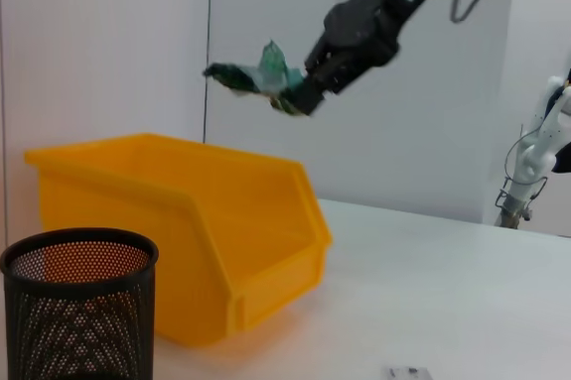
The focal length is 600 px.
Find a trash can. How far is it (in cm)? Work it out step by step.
Position in the image: (77, 284)
Endpoints: (6, 307), (153, 307)
Span in pixels = 153 - 6 = 147 px
Physical span: about 7.4 cm
Depth = focal length * physical span / span in pixels = 600 * 7.4 / 147 = 30.2 cm
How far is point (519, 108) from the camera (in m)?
2.403
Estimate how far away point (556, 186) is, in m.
2.429
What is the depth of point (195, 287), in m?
0.406
